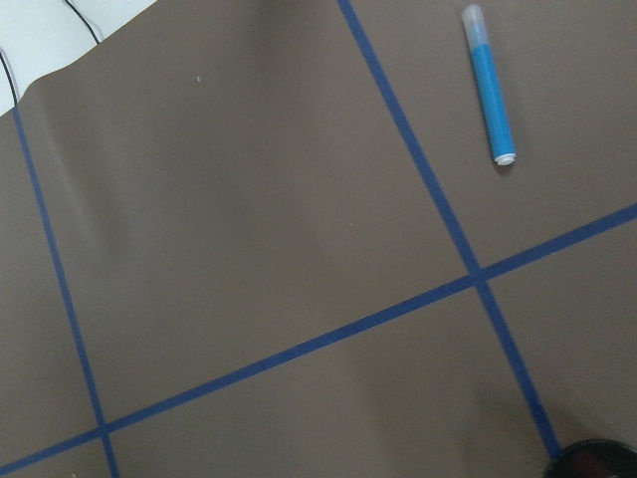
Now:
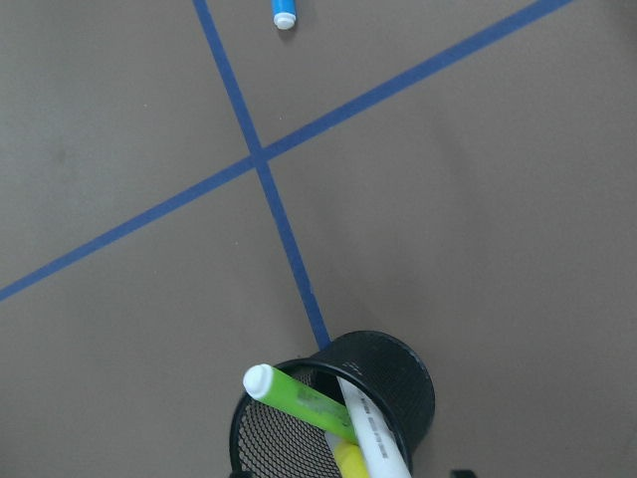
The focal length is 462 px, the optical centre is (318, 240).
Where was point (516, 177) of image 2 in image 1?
out of view
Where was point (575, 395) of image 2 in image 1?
out of view
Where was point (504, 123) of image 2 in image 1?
out of view
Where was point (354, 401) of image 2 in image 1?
out of view
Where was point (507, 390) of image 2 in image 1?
out of view
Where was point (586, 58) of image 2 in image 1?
out of view
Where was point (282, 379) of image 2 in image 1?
out of view
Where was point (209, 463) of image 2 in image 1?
out of view
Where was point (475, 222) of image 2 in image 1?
out of view
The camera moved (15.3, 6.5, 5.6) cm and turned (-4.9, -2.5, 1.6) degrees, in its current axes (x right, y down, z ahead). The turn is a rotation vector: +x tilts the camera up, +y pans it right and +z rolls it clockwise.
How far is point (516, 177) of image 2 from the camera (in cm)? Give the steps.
In image 1: out of view, so can't triangulate
Depth ≈ 25.5 cm
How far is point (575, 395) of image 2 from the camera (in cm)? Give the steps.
In image 1: out of view, so can't triangulate
Depth ≈ 24.7 cm
